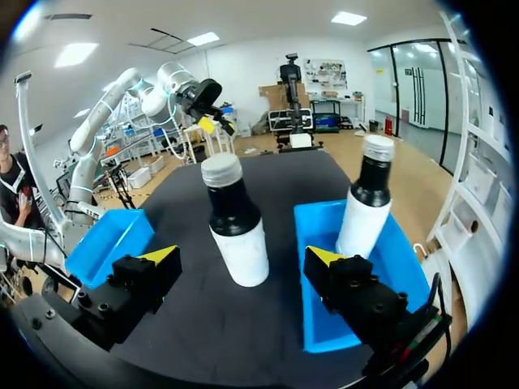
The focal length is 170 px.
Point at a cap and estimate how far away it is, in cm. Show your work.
Position in the image: (222, 168)
Endpoints: (201, 174), (240, 165)
Size in pixels = sqrt((240 - 201)^2 + (174 - 165)^2) = 40 px
Actual size: about 3.9 cm
Depth = focal length * actual size / size in pixels = 170 * 3.9 / 40 = 16.6 cm
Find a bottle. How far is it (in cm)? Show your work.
Position in the image: (235, 222)
Endpoints: (209, 225), (260, 215)
Size in pixels = sqrt((260 - 209)^2 + (225 - 215)^2) = 52 px
Actual size: about 6.0 cm
Depth = focal length * actual size / size in pixels = 170 * 6.0 / 52 = 19.6 cm
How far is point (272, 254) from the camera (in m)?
0.292
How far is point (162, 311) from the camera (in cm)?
20.3
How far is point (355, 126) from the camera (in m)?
3.451
